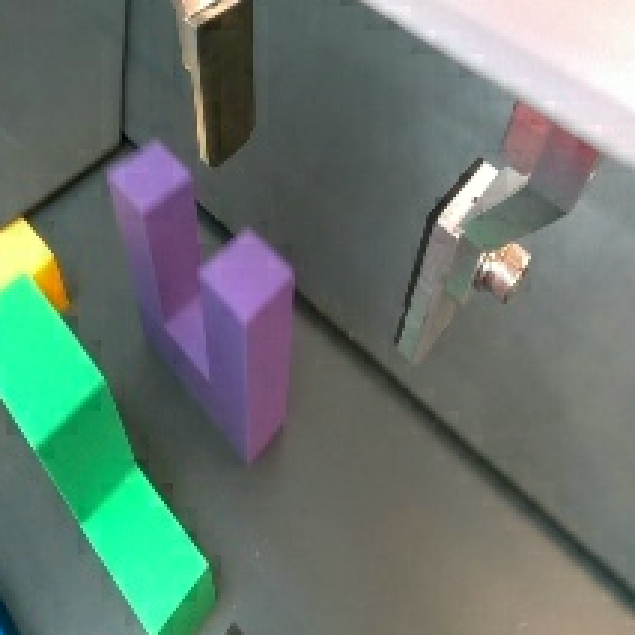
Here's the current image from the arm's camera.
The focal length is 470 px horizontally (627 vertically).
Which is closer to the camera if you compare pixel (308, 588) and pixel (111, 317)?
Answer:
Closer: pixel (308, 588)
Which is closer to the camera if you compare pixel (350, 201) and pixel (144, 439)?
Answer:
Closer: pixel (144, 439)
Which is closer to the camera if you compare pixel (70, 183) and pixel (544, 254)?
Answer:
Closer: pixel (544, 254)
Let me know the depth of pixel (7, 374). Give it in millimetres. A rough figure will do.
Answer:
It's about 164 millimeters away.
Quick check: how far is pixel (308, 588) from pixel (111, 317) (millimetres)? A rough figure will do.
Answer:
roughly 182 millimeters
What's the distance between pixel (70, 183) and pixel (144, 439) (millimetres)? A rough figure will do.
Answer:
roughly 193 millimeters
